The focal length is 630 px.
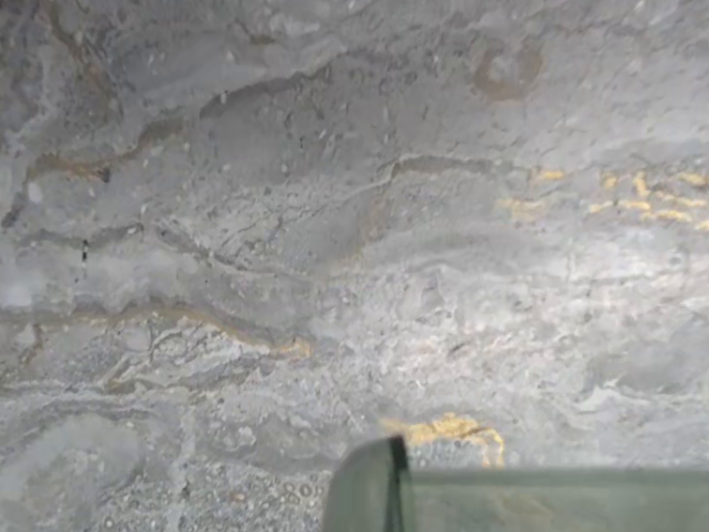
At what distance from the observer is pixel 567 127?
14.7cm

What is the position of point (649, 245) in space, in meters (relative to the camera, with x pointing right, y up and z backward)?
(0.070, 0.005, -0.155)

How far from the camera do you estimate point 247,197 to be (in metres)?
0.161

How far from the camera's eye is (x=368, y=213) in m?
0.159

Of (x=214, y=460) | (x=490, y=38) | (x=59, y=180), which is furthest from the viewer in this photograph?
(x=214, y=460)

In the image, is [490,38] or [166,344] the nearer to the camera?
[490,38]

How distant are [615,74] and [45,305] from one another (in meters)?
0.160

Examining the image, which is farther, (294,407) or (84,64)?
(294,407)

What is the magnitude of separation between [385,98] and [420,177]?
0.020 m

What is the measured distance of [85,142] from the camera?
16.0 cm

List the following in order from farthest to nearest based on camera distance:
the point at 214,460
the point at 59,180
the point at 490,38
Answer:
the point at 214,460 > the point at 59,180 > the point at 490,38

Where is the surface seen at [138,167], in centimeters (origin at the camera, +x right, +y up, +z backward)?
(-5.7, 2.4, -16.1)

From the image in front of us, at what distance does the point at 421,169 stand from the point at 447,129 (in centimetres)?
1.1

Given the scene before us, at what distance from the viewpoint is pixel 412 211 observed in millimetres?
158

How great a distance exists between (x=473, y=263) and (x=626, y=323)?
41mm

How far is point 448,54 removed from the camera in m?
0.144

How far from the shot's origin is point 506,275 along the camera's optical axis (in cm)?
16.1

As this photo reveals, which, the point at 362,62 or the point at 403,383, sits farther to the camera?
the point at 403,383

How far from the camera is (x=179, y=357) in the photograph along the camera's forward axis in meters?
0.179

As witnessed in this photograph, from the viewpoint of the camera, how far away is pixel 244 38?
0.147m

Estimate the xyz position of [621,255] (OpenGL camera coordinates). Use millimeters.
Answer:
(64, 3, -156)

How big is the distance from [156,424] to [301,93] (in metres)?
0.103

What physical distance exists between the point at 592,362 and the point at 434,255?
0.160ft
